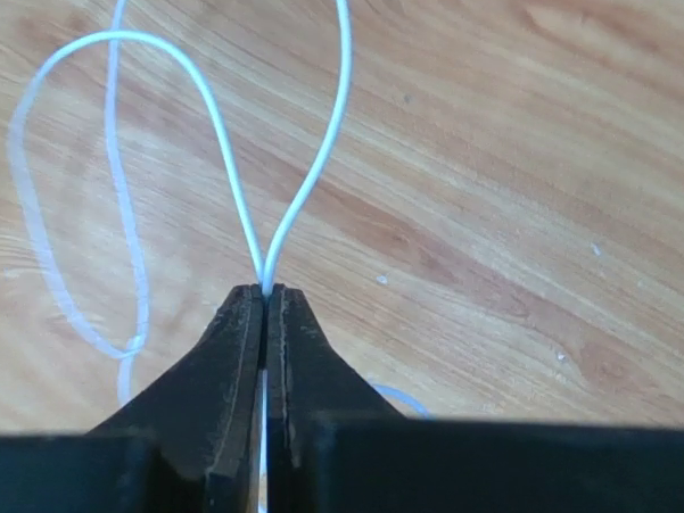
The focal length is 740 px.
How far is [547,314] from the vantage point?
0.272 metres

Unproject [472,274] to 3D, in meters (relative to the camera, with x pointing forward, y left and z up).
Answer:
(0.270, -0.046, -0.006)

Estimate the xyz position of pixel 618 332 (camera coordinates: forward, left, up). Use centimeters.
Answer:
(27.2, -9.7, -2.7)

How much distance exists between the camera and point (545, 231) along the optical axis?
0.266 meters

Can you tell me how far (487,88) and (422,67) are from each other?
23 millimetres

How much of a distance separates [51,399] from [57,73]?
12.8 cm

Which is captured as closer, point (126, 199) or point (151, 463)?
point (151, 463)

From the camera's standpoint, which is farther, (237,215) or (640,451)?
(237,215)

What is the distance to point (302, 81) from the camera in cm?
25.9

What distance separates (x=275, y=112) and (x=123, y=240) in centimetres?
7.5

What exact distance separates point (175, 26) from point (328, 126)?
0.066 m

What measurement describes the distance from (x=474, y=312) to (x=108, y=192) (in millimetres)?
141

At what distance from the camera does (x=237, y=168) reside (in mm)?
265

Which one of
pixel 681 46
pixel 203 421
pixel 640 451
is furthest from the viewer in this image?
pixel 681 46

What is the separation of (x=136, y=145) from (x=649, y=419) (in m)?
0.211

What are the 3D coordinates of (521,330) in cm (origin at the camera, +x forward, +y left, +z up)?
(27.3, -6.3, -2.6)

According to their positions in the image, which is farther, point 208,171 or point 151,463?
point 208,171

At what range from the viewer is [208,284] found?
273 mm

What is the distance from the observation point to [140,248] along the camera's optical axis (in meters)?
0.271

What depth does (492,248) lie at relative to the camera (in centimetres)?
26.8

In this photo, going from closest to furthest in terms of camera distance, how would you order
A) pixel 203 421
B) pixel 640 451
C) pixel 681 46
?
1. pixel 640 451
2. pixel 203 421
3. pixel 681 46

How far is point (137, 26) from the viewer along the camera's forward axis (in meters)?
0.256

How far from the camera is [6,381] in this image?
11.11 inches
